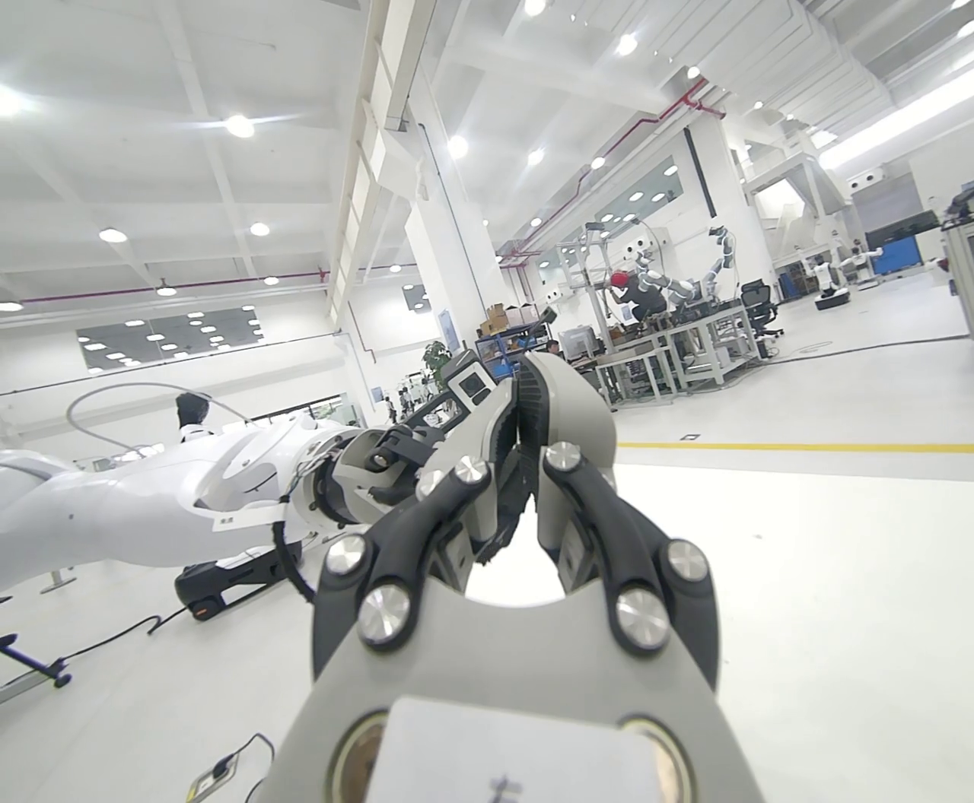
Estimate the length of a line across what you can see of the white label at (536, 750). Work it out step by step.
Real span ≈ 3.6 cm
Opposite edges: (380, 750), (653, 750)
Apparent span = 653 - 380 = 273 px
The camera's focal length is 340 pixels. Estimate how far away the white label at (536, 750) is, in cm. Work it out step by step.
Depth = focal length · real span / apparent span = 340 · 3.6 / 273 = 4.5 cm
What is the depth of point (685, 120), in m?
6.65
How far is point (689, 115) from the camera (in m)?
6.60
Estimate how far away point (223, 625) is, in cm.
205.2
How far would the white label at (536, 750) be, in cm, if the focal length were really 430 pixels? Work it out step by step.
Depth = focal length · real span / apparent span = 430 · 3.6 / 273 = 5.7 cm
